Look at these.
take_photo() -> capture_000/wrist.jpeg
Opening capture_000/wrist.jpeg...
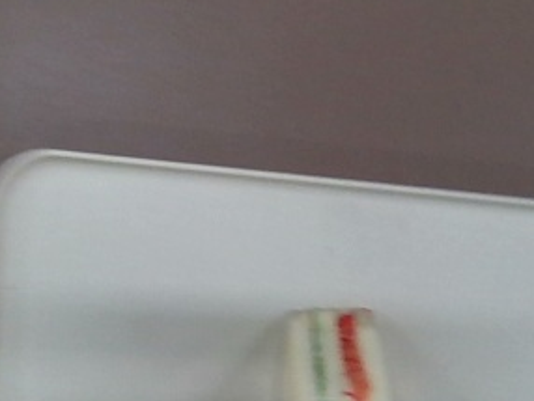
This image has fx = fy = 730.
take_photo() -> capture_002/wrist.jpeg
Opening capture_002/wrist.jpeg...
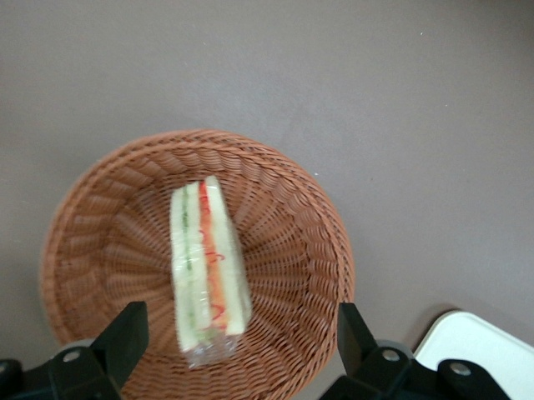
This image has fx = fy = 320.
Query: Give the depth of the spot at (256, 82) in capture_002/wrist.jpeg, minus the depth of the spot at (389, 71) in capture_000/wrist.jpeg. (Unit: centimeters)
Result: -9.0 centimetres.
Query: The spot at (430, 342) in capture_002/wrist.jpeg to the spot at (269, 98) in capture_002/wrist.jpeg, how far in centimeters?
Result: 33.7 centimetres.
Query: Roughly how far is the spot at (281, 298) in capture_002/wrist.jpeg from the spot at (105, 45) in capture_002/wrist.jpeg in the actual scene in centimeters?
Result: 31.8 centimetres.
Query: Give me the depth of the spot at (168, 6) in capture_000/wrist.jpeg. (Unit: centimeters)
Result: 40.4 centimetres.
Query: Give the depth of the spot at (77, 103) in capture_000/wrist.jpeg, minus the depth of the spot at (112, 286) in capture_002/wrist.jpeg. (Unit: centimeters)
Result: 5.6 centimetres.
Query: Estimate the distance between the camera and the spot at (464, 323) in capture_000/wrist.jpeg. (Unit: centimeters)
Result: 43.3 centimetres.
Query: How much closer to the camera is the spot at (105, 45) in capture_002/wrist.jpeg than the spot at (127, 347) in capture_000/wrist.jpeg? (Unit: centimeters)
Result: 8.1 centimetres.
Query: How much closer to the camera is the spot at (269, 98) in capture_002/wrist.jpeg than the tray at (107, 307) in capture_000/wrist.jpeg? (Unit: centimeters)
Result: 6.2 centimetres.
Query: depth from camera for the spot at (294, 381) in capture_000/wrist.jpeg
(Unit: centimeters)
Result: 40.6 centimetres.
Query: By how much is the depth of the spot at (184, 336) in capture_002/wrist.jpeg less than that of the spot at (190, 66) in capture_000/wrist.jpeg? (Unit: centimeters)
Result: 17.4 centimetres.
